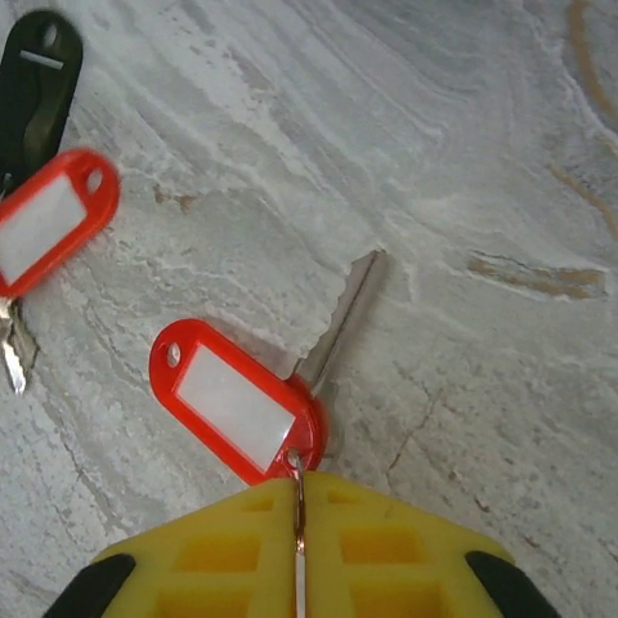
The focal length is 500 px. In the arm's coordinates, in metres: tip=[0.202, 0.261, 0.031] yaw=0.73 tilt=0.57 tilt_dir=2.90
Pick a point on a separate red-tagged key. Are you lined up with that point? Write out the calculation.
Separate red-tagged key: at (231, 406)
Spot straight below the gripper: (326, 473)
Offset right in the picture ≈ -0.021 m
Offset up in the picture ≈ 0.014 m
Picture right, in the arm's axes = (cos(yaw), sin(yaw)) = (cos(0.73), sin(0.73)) = (0.745, 0.667)
Picture up, in the arm's axes = (-sin(yaw), cos(yaw)) = (-0.667, 0.745)
Move = offset right · picture right + offset up · picture up = -0.021 · (0.745, 0.667) + 0.014 · (-0.667, 0.745) = (-0.025, -0.004) m
New position = tip + move = (0.202, 0.261) + (-0.025, -0.004) = (0.177, 0.257) m
Length of the move = √((-0.025)² + (-0.004)²) = 0.025 m
Lined up (within 0.02 m)? 0.025 ≥ 0.02, so no
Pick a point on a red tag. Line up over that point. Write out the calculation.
Red tag: at (43, 237)
Spot straight below the gripper: (326, 473)
Offset right in the picture ≈ -0.075 m
Offset up in the picture ≈ 0.056 m
Picture right, in the arm's axes = (cos(yaw), sin(yaw)) = (cos(0.73), sin(0.73)) = (0.745, 0.667)
Picture up, in the arm's axes = (-sin(yaw), cos(yaw)) = (-0.667, 0.745)
Move = offset right · picture right + offset up · picture up = -0.075 · (0.745, 0.667) + 0.056 · (-0.667, 0.745) = (-0.093, -0.008) m
New position = tip + move = (0.202, 0.261) + (-0.093, -0.008) = (0.109, 0.253) m
Length of the move = √((-0.093)² + (-0.008)²) = 0.093 m
Lined up before moving (within 0.02 m)? 0.093 ≥ 0.02, so no
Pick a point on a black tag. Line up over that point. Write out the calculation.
Black tag: at (34, 90)
Spot straight below the gripper: (326, 473)
Offset right in the picture ≈ -0.076 m
Offset up in the picture ≈ 0.095 m
Picture right, in the arm's axes = (cos(yaw), sin(yaw)) = (cos(0.73), sin(0.73)) = (0.745, 0.667)
Picture up, in the arm's axes = (-sin(yaw), cos(yaw)) = (-0.667, 0.745)
Move = offset right · picture right + offset up · picture up = -0.076 · (0.745, 0.667) + 0.095 · (-0.667, 0.745) = (-0.120, 0.020) m
New position = tip + move = (0.202, 0.261) + (-0.120, 0.020) = (0.082, 0.281) m
Length of the move = √((-0.120)² + 0.020²) = 0.122 m
Lined up before moving (within 0.02 m)? 0.122 ≥ 0.02, so no
